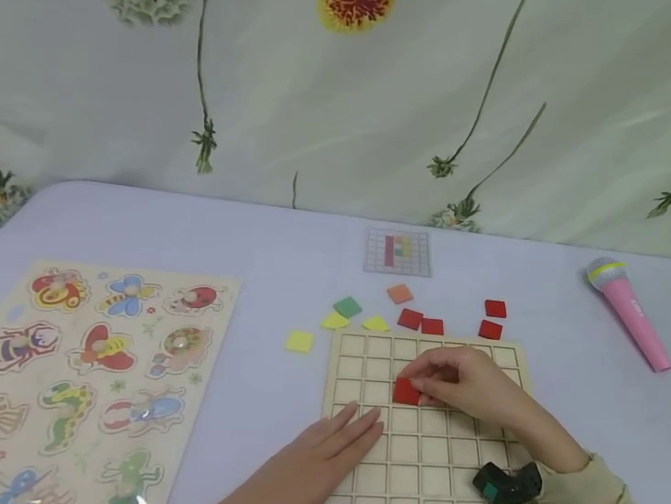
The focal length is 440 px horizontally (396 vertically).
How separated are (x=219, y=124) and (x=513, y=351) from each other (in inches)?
18.36

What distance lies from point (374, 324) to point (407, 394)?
102 mm

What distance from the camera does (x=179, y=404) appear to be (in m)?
0.435

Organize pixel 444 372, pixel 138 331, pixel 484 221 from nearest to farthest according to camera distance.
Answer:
pixel 444 372
pixel 138 331
pixel 484 221

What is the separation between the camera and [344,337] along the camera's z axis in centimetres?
49.8

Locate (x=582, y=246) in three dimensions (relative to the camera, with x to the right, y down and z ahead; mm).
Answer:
(377, -9, 627)

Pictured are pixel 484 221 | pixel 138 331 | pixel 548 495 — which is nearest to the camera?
pixel 548 495

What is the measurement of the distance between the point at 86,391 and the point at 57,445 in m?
0.052

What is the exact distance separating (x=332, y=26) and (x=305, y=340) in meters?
0.353

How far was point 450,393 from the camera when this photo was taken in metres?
0.400

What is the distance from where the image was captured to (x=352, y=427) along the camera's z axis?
0.404 metres

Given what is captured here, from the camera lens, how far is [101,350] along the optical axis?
47.5cm

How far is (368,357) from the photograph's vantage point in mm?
481

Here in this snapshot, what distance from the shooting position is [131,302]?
0.517 metres

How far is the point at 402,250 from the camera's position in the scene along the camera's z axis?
1.991ft

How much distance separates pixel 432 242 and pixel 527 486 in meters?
0.359

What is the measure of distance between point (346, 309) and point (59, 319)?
29.2 centimetres

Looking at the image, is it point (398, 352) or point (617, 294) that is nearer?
point (398, 352)

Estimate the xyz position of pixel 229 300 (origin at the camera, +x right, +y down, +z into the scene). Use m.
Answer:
(-0.117, 0.062, 0.526)

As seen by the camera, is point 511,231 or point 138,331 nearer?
point 138,331

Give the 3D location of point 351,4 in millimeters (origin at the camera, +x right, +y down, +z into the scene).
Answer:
(16, -249, 410)

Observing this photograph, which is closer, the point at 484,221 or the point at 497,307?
the point at 497,307

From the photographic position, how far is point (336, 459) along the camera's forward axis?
37.1cm
